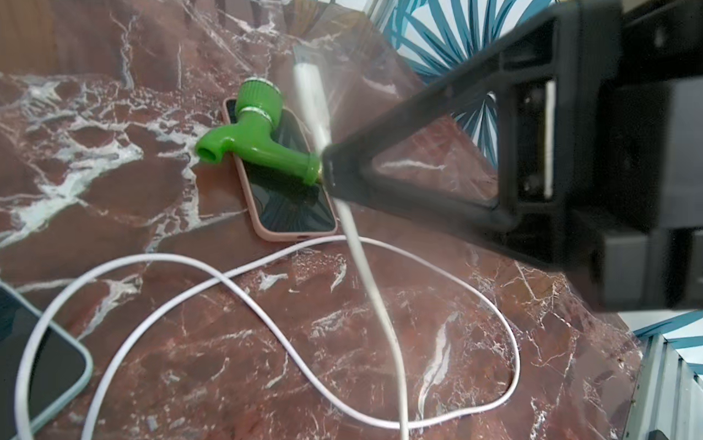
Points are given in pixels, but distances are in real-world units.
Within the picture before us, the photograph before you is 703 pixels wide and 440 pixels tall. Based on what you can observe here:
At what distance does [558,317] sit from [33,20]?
584 mm

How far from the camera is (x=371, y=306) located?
0.31m

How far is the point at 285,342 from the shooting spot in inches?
9.92

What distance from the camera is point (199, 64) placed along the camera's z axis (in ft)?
1.31

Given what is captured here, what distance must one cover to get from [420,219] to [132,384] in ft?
0.60

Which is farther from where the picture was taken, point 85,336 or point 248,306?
point 248,306

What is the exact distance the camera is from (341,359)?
26.7 cm

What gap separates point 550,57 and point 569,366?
0.40m

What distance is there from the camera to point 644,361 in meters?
0.48

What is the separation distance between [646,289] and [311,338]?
0.727 ft

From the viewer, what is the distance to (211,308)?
9.73 inches

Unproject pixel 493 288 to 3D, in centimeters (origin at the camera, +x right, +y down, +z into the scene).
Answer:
(16.4, 7.5, 40.9)

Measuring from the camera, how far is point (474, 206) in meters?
0.12

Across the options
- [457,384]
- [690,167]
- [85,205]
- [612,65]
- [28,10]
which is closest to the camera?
[690,167]

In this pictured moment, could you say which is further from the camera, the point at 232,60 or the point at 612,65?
the point at 232,60

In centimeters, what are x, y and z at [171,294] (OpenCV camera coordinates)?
(-11.5, 4.6, 24.1)

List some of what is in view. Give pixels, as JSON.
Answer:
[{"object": "cable", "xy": [396, 347]}]

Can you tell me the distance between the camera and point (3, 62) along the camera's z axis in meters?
0.29
